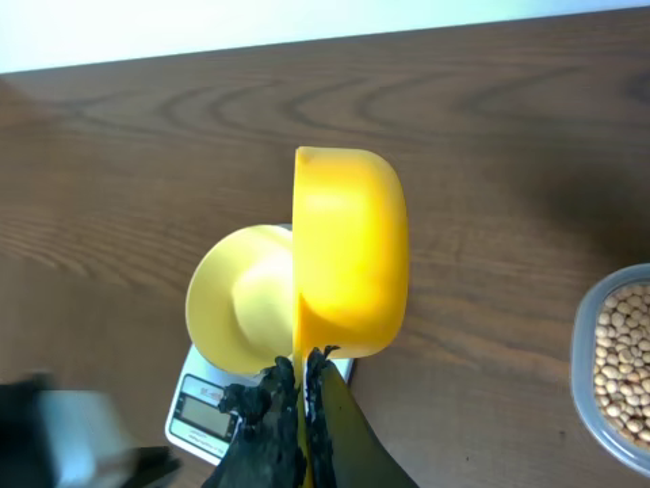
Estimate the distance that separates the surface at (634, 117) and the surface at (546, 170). Around 0.081 m.
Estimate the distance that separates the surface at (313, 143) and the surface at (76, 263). Around 0.337 m.
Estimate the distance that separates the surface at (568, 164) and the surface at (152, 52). Around 0.578 m.
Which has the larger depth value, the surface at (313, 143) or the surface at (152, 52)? The surface at (152, 52) is further away.
